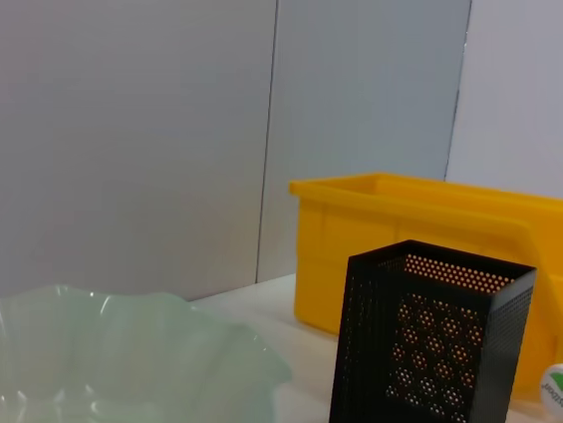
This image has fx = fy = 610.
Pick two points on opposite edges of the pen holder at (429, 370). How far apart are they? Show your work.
True span ≈ 9.4 cm
Edges: (338, 346), (513, 383)
Span in pixels = √((513 − 338)² + (383 − 346)²) = 179 px
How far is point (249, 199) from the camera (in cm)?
59.2
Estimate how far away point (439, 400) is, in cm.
28.6
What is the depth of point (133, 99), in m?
0.484
